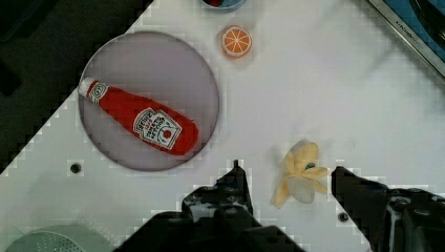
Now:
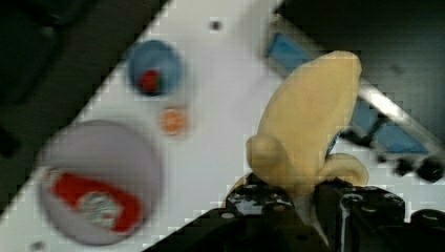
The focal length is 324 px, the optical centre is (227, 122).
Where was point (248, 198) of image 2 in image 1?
on the gripper
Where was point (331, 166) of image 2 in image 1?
moved
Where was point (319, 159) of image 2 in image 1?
moved
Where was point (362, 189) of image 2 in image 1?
on the gripper
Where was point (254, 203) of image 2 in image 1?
on the gripper
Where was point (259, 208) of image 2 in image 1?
on the gripper
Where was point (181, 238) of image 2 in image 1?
on the gripper
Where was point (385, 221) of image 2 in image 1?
on the gripper
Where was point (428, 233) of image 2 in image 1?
on the gripper
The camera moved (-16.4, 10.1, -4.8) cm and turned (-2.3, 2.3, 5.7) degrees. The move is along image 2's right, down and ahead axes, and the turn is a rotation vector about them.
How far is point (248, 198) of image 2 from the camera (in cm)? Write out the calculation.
In image 1: it moves with the camera, so can't triangulate
Estimated depth: about 12.3 cm
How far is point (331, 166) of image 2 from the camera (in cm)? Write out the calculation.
In image 1: it moved, so can't triangulate
Estimated depth: about 15.1 cm
